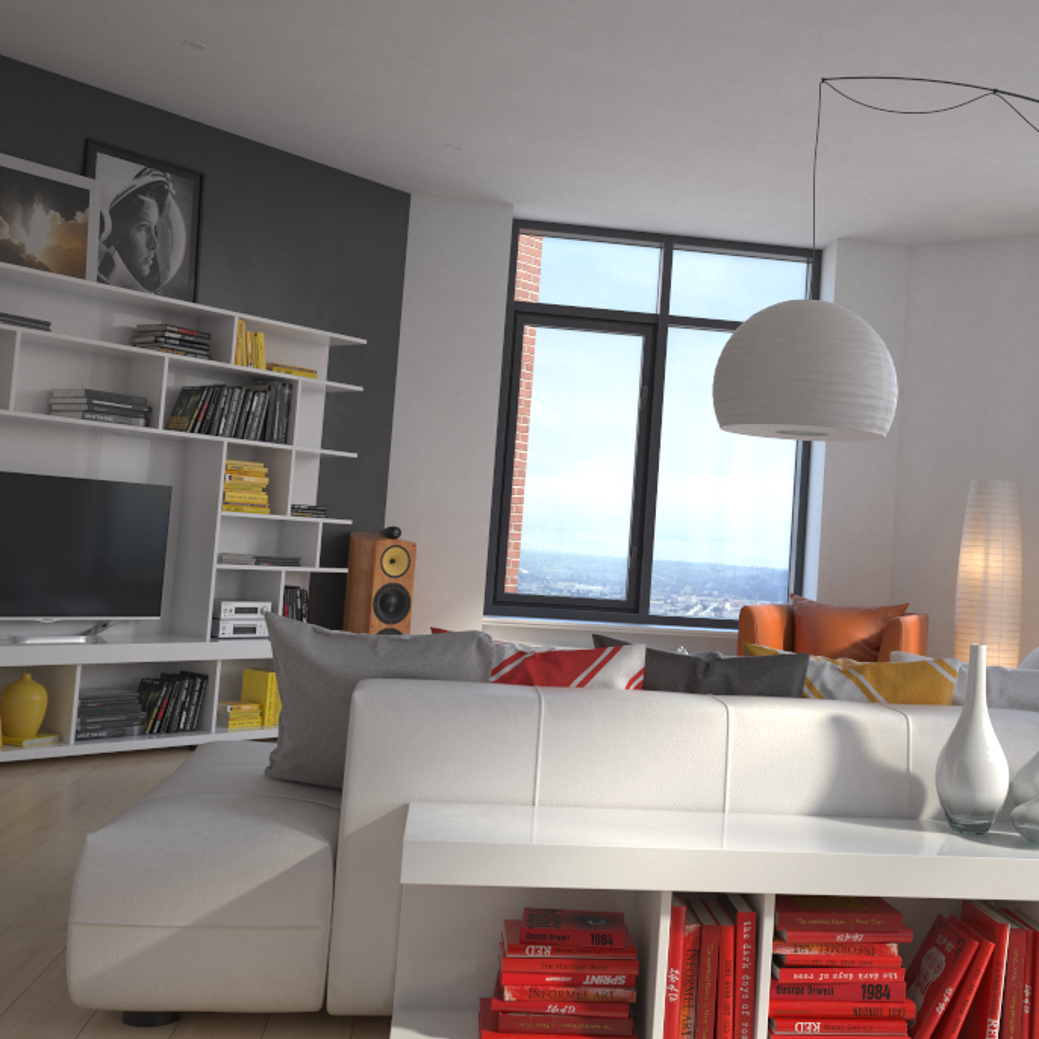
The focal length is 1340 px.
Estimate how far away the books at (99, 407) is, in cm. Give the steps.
Edge pixels: (48, 400), (150, 411)
Actual size ≈ 45.8 cm
Size in the image = sqrt((150 - 48)^2 + (411 - 400)^2) = 103 px
Distance = focal length * actual size / size in the image = 1340 * 45.8 / 103 = 595.8 cm
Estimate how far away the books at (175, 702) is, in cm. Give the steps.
Edge pixels: (186, 673), (166, 733)
Actual size ≈ 29.4 cm
Size in the image = sqrt((186 - 166)^2 + (733 - 673)^2) = 63 px
Distance = focal length * actual size / size in the image = 1340 * 29.4 / 63 = 625.3 cm
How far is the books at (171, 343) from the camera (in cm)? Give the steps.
Edge pixels: (132, 339), (210, 349)
Actual size ≈ 36.9 cm
Size in the image = sqrt((210 - 132)^2 + (349 - 339)^2) = 79 px
Distance = focal length * actual size / size in the image = 1340 * 36.9 / 79 = 625.9 cm
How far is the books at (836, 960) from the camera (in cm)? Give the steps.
Edge pixels: (773, 959), (901, 962)
Actual size ≈ 26.1 cm
Size in the image = sqrt((901 - 773)^2 + (962 - 959)^2) = 128 px
Distance = focal length * actual size / size in the image = 1340 * 26.1 / 128 = 273.2 cm
